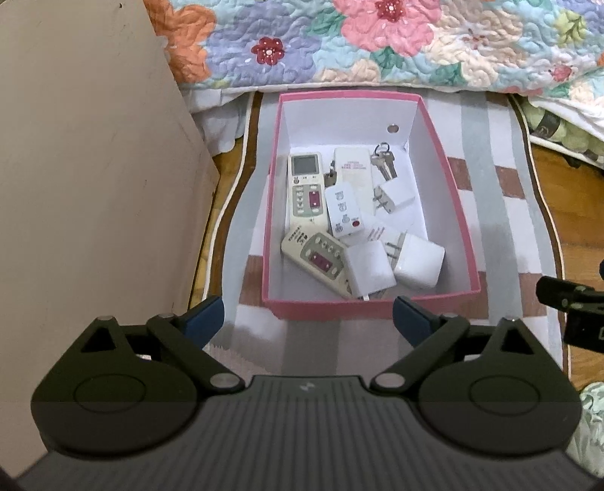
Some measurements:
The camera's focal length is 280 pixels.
farther from camera: the spot at [493, 148] or the spot at [400, 344]?
Answer:
The spot at [493, 148].
distance camera the spot at [358, 294]
Give it in cm. Roughly is fine.
Answer:
29 cm.
closer one? the spot at [447, 47] / the spot at [124, 145]
Answer:
The spot at [124, 145].
So how far away from us is the spot at [372, 103] in this picture, in cm? Roughly is fine.
Answer:
37 cm.
Please report the distance between the lens and the spot at [304, 204]. Give it in cm. Roughly is fine.
Answer:
38 cm.
